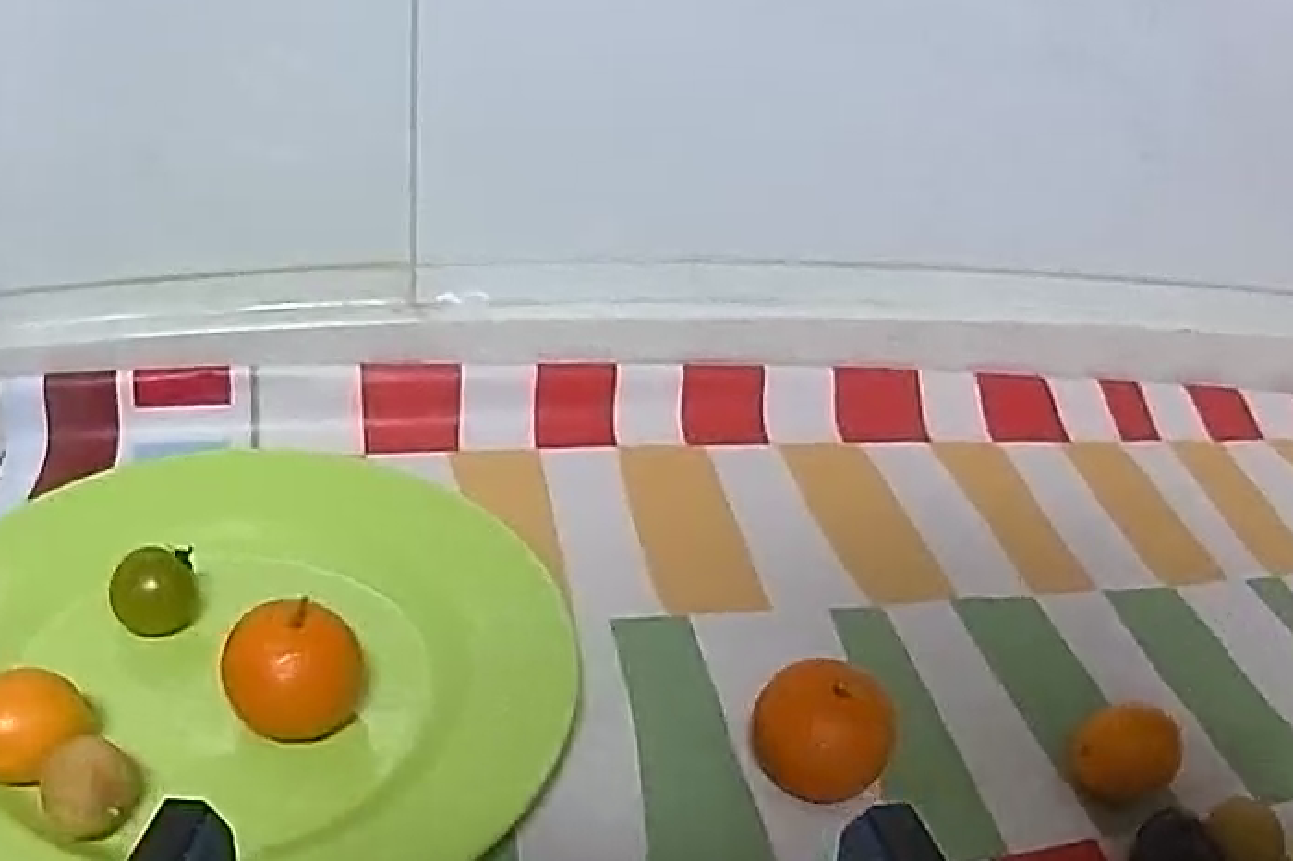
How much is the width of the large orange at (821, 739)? 4.1 centimeters
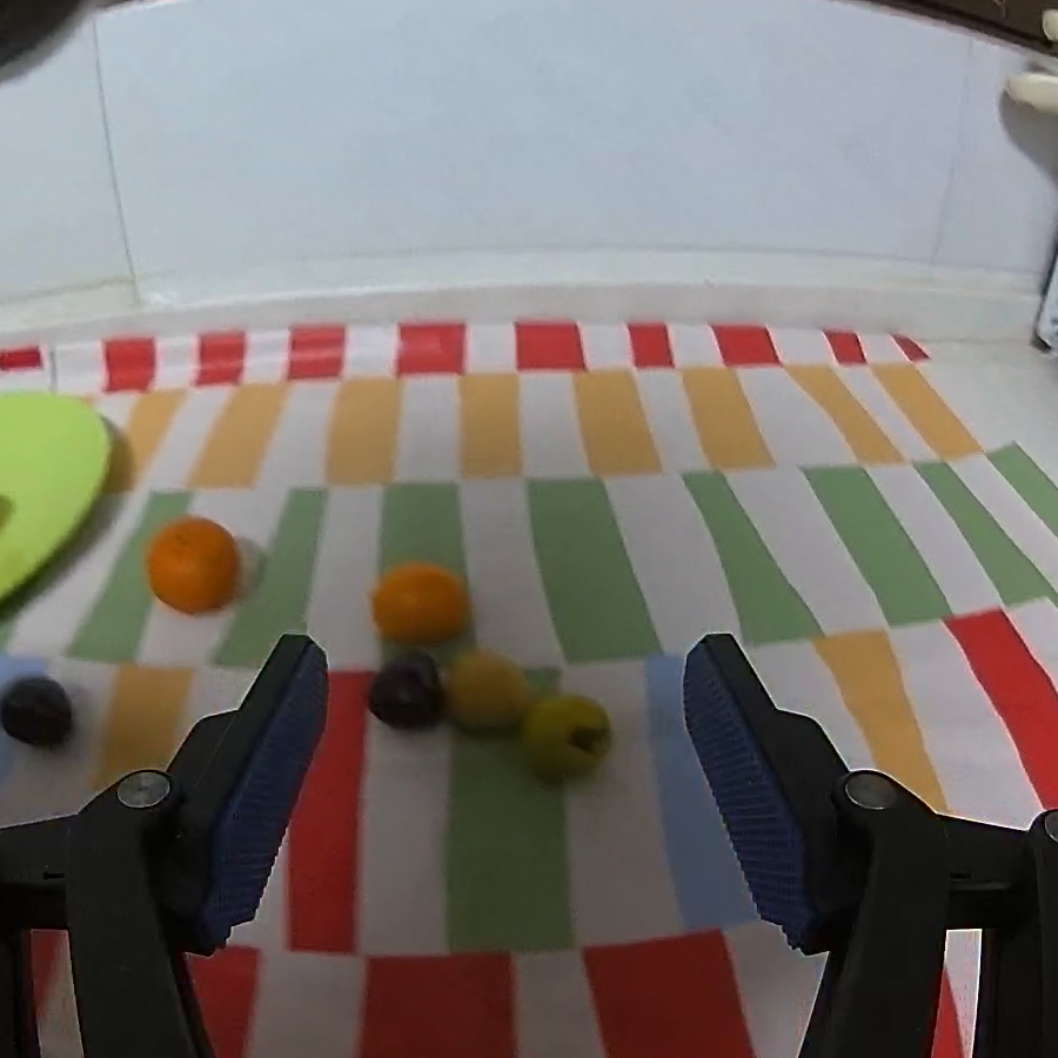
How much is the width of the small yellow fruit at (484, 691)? 2.9 centimeters
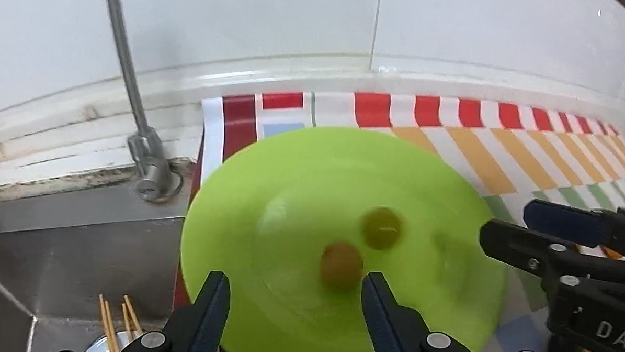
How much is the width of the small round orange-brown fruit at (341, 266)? 2.4 centimeters
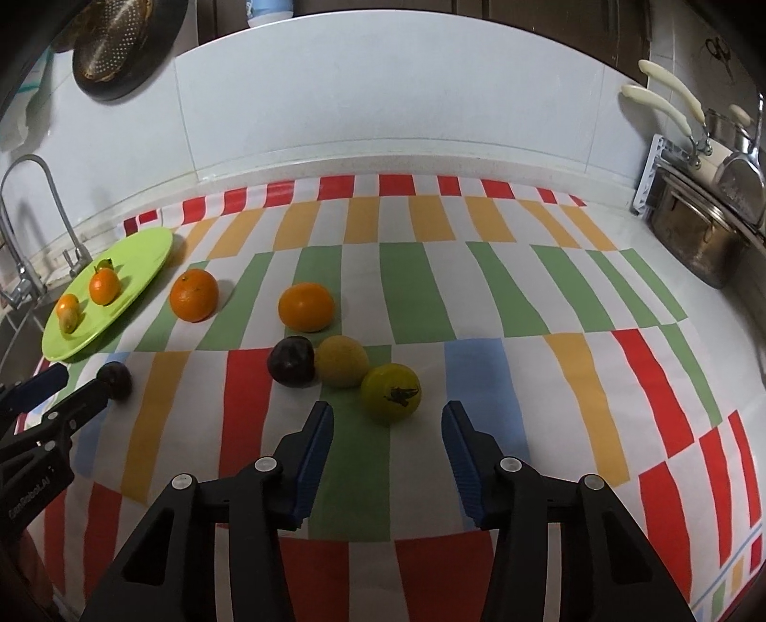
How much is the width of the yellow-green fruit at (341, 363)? 2.8 centimeters
